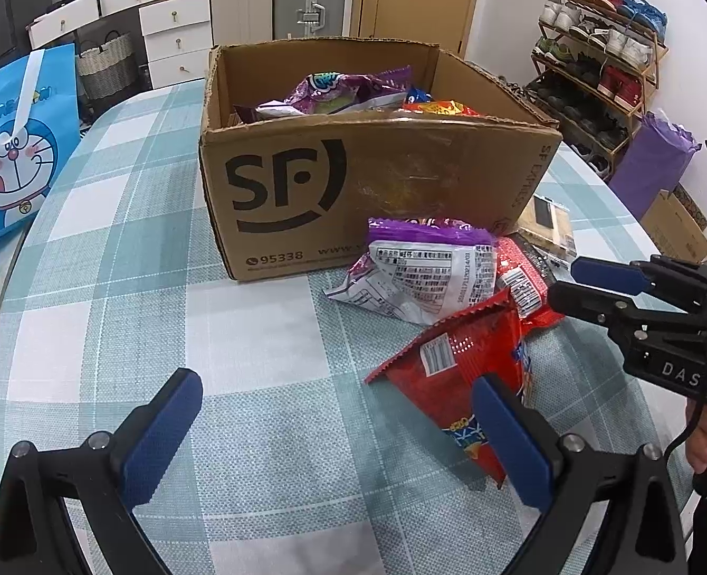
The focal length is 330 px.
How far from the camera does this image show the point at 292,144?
4.99 inches

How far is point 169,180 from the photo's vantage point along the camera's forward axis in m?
0.257

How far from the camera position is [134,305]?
0.181 meters

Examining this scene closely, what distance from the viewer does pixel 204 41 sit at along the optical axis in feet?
3.942

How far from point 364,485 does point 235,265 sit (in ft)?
0.468

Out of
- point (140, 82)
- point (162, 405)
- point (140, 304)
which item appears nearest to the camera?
point (162, 405)

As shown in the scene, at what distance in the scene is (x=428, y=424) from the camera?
0.532 ft

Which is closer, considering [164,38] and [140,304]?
[140,304]

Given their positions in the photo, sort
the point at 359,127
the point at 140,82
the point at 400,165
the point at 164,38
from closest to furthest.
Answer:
the point at 359,127 → the point at 400,165 → the point at 164,38 → the point at 140,82

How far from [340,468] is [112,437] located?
11.4cm

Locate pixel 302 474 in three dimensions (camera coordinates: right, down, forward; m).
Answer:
(-0.024, 0.093, 0.141)

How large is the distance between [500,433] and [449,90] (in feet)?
0.885

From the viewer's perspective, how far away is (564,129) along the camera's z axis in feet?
4.506

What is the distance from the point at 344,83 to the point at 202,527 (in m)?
0.228

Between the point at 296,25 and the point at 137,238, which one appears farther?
the point at 296,25

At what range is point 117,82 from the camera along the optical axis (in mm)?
1162

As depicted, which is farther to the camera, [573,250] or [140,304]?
[573,250]

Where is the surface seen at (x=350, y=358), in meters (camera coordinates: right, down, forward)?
(-0.002, 0.040, 0.181)

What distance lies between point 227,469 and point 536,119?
0.276 metres

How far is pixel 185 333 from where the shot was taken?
6.93 inches

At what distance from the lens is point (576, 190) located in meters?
0.314

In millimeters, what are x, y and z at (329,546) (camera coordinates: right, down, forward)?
(-9, 125, 120)

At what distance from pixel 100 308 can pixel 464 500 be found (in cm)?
25.5
